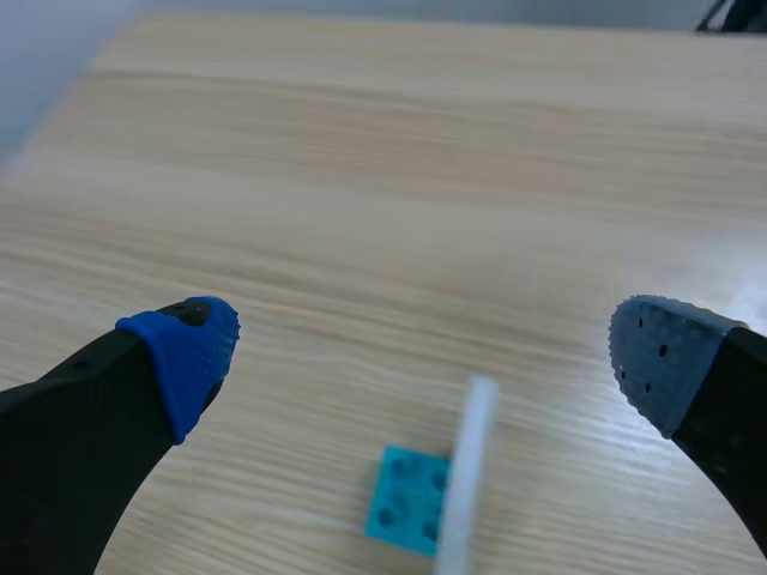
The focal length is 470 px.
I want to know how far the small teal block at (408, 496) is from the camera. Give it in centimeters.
16.6 cm from the camera.

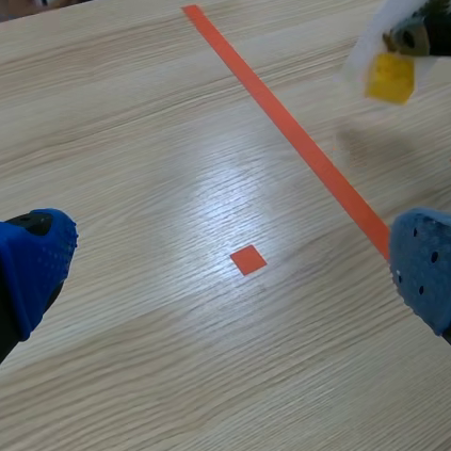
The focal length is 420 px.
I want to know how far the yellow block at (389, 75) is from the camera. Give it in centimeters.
33.0 cm from the camera.

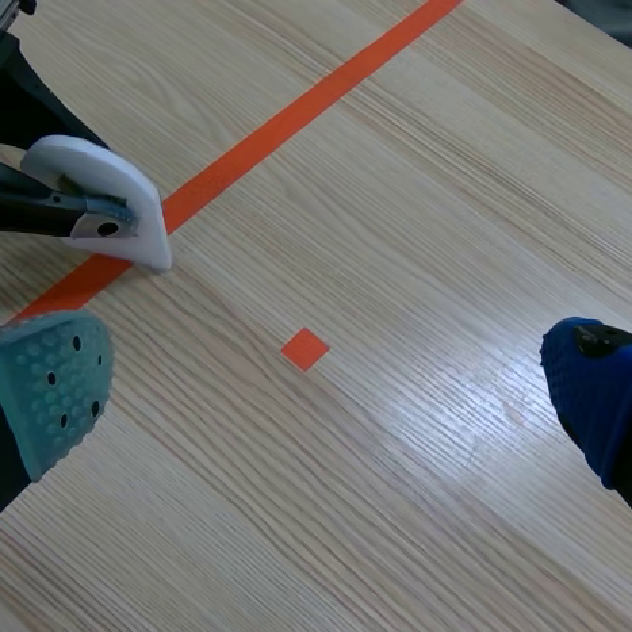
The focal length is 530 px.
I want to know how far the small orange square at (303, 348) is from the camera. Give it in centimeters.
30.5 cm from the camera.

